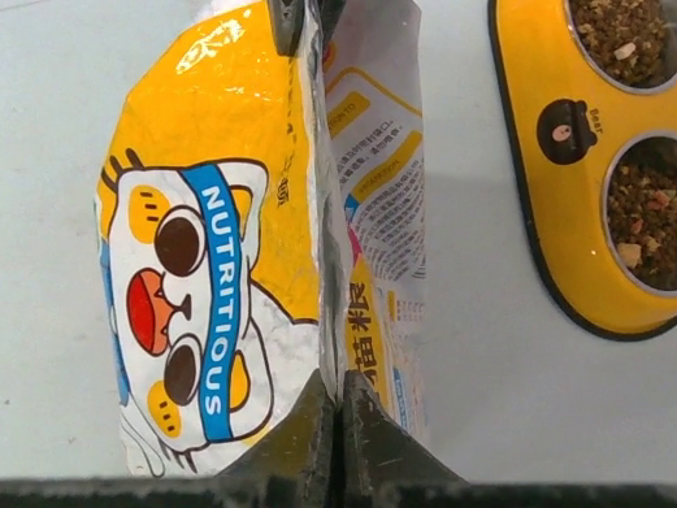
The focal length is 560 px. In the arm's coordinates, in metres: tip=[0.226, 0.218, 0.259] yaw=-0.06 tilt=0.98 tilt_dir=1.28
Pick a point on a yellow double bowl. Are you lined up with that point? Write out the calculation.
Yellow double bowl: at (581, 117)
Spot straight below the gripper: (226, 360)
Error right in the image ≈ 0.270 m
Error up in the image ≈ 0.187 m
Image right, in the arm's axes = (cos(yaw), sin(yaw)) = (cos(-0.06), sin(-0.06)) = (0.998, -0.060)
Image up, in the arm's axes = (-sin(yaw), cos(yaw)) = (0.060, 0.998)
Move = error right · image right + error up · image up = 0.270 · (0.998, -0.060) + 0.187 · (0.060, 0.998) = (0.281, 0.170) m
Goal = tip + move = (0.226, 0.218) + (0.281, 0.170) = (0.507, 0.388) m
Distance to move = √(0.281² + 0.170²) = 0.328 m
Lined up (within 0.02 m)? 0.328 ≥ 0.02, so no
